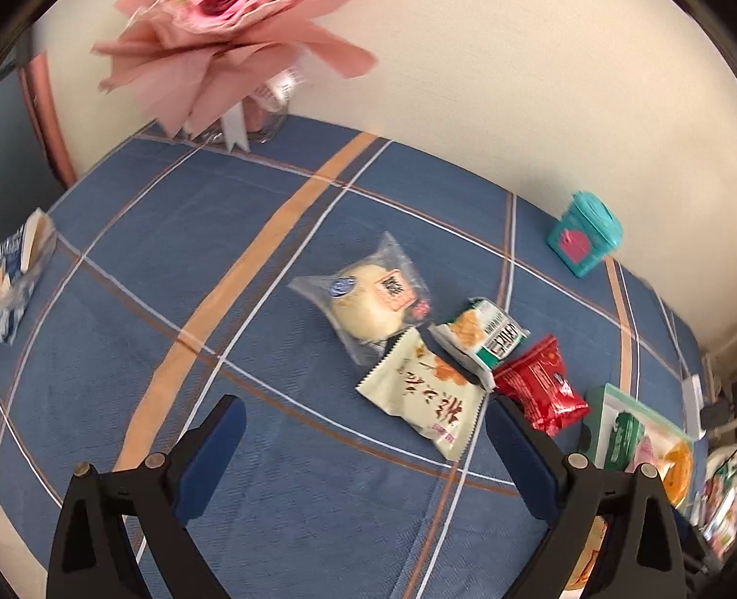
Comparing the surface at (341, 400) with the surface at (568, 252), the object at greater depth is the surface at (568, 252).
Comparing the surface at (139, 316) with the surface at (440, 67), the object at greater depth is the surface at (440, 67).
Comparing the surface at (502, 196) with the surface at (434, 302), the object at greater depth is the surface at (502, 196).
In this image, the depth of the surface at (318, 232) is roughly 0.272 m.
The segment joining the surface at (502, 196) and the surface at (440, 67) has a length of 0.199 m.
